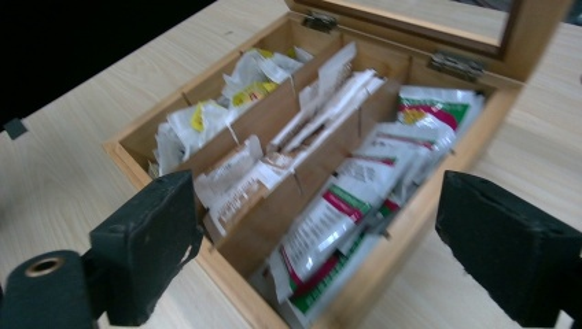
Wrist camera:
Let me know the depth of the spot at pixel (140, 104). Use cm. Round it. 39 cm
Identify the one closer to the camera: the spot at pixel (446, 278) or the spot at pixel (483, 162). the spot at pixel (446, 278)
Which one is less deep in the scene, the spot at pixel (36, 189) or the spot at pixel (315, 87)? the spot at pixel (315, 87)
